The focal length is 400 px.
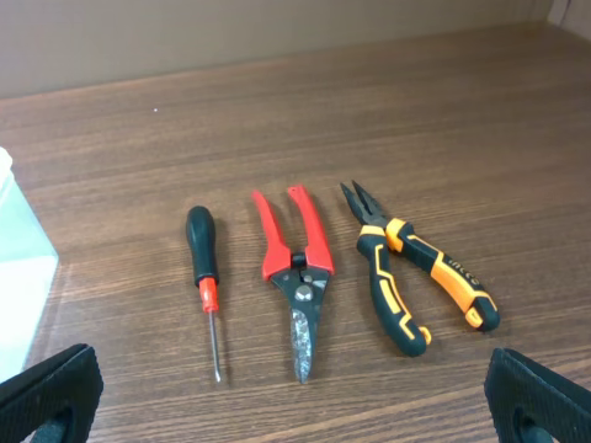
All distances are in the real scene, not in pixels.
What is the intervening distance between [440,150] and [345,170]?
0.099 metres

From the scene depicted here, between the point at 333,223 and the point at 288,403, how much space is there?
14.9cm

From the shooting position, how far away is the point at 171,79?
21.68 inches

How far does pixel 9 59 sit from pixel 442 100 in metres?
0.562

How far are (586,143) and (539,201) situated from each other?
116mm

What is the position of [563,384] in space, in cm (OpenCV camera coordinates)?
(4.9, 3.0, 7.3)

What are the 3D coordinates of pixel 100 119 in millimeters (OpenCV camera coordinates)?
(-236, -123, 479)

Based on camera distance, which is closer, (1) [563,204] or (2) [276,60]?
(1) [563,204]

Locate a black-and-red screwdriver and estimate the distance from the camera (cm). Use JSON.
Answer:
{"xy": [206, 295], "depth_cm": 26.9}

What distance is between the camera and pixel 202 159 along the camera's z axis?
1.332 ft

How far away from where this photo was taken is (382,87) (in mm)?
498

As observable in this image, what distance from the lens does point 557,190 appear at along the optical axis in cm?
34.4

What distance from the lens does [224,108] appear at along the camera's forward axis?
480 mm

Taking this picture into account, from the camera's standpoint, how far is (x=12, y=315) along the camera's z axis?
0.244 m

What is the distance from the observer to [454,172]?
369 millimetres

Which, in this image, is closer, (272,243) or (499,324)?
(499,324)

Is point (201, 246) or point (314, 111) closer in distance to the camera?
point (201, 246)

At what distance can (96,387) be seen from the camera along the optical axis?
9.4 cm
